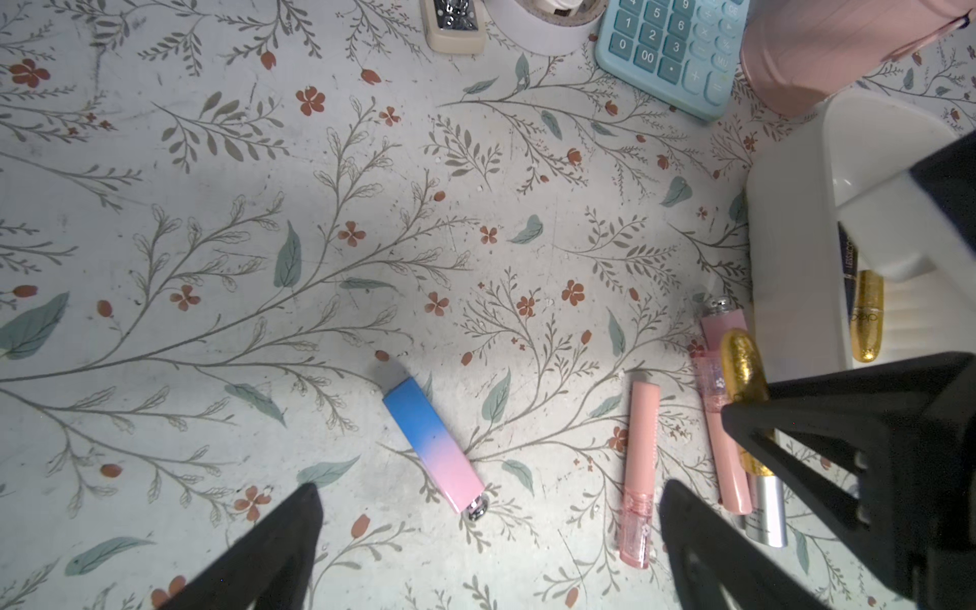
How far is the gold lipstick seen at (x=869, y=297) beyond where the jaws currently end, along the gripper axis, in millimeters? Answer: About 188 millimeters, forward only.
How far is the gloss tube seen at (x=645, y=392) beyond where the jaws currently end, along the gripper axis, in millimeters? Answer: About 110 millimeters, forward only.
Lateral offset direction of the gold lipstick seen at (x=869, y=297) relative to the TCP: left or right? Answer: Right, judging by the image.
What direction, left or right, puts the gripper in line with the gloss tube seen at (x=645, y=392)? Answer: Right, no doubt.
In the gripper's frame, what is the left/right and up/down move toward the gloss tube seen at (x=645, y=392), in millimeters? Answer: The in-plane displacement from the gripper axis to the gloss tube seen at (x=645, y=392) amounts to 102 millimeters to the right and 59 millimeters down.
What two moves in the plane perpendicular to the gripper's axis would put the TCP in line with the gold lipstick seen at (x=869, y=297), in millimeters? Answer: It's 312 millimeters to the right and 32 millimeters down in the gripper's frame.
